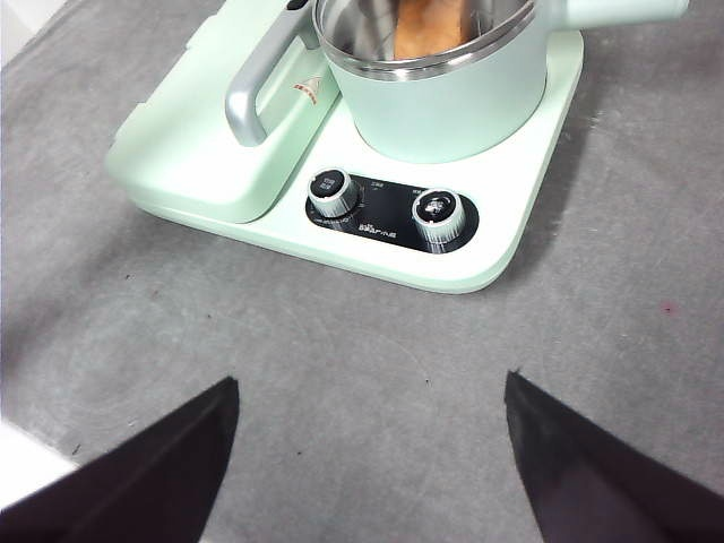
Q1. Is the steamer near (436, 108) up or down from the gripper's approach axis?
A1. Up

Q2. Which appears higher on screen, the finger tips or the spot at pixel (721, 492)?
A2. The finger tips

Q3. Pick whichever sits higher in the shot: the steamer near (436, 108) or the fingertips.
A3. The steamer near (436, 108)

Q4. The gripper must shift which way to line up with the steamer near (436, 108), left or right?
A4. Right

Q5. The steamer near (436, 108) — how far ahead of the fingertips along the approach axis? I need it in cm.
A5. Approx. 24.3 cm

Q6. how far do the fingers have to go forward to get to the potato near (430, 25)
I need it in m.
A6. Approx. 0.265 m

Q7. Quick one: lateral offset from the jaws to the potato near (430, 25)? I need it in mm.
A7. 38 mm right

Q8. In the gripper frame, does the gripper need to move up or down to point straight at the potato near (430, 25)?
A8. Up

